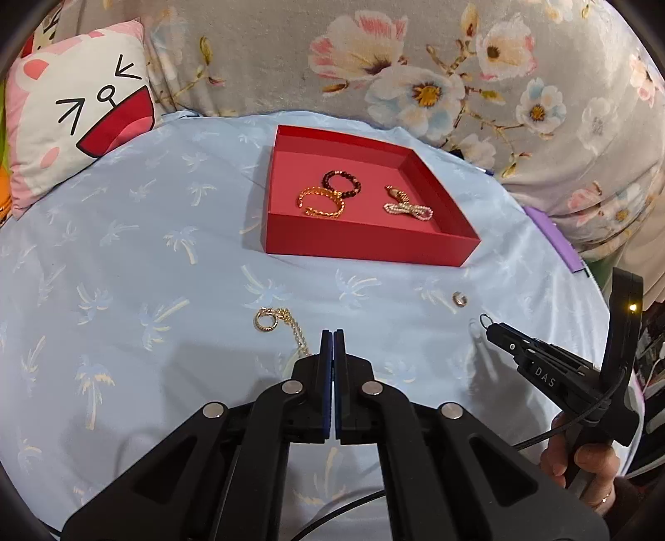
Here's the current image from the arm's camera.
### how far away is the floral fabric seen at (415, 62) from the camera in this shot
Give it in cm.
The depth is 37.3 cm.

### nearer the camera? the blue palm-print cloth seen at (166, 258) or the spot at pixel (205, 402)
The spot at pixel (205, 402) is closer.

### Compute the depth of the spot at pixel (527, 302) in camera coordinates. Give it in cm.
Estimated at 29.6 cm.

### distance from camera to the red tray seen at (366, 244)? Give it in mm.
About 247 mm from the camera.

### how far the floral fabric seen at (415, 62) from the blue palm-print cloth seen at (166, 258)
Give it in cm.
It's about 55.1 cm.

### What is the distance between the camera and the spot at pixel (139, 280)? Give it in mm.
About 180 mm.

